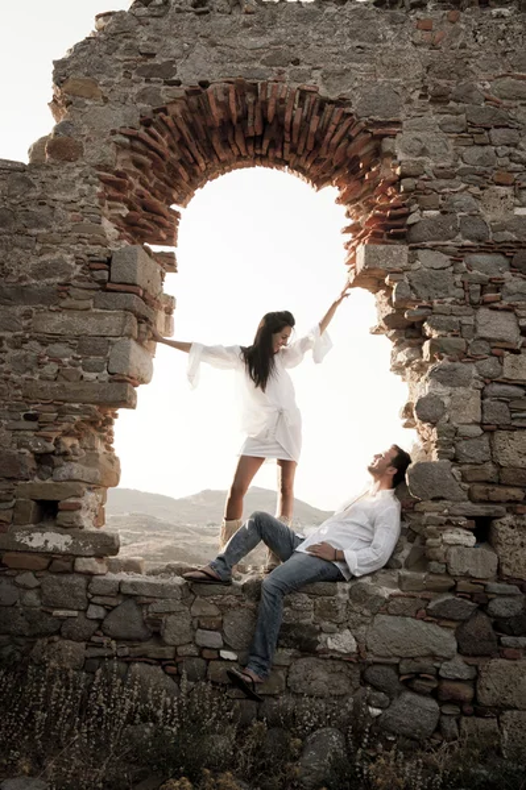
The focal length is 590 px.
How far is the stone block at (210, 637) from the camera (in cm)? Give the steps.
Edge pixels: (194, 637), (222, 641)
Real span: about 20.3 cm
Span in the image = sqrt((222 - 194)^2 + (641 - 637)^2) = 28 px
Distance = focal length * real span / span in the image = 590 * 20.3 / 28 = 427.8 cm
